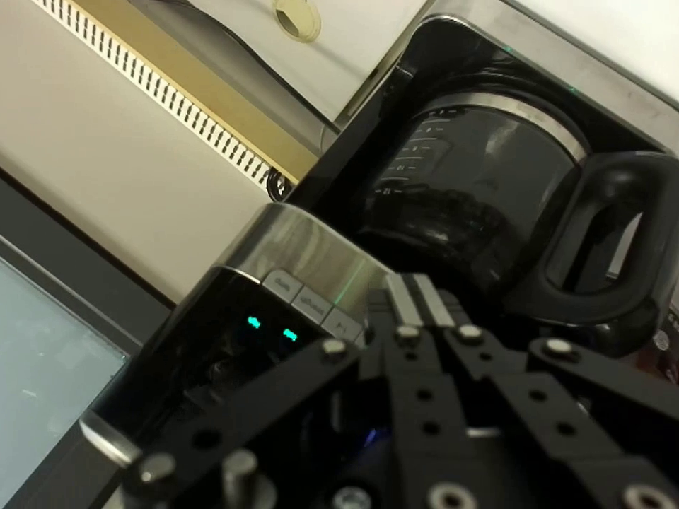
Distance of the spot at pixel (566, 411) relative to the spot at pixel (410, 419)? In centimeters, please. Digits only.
2.9

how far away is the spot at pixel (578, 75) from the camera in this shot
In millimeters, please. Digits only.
340

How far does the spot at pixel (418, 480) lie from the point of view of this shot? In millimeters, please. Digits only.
75

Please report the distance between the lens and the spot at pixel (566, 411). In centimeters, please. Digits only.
9.5

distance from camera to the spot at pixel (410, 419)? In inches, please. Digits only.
3.6

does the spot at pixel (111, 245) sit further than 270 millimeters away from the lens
Yep.

